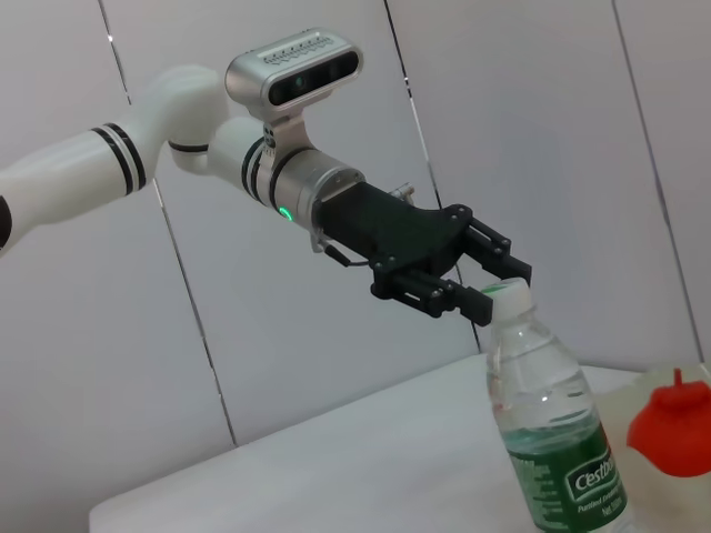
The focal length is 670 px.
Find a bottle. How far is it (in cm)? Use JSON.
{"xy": [550, 426], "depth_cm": 39.8}
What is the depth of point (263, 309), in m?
0.947
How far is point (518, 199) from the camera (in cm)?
88.1
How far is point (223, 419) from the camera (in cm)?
93.0
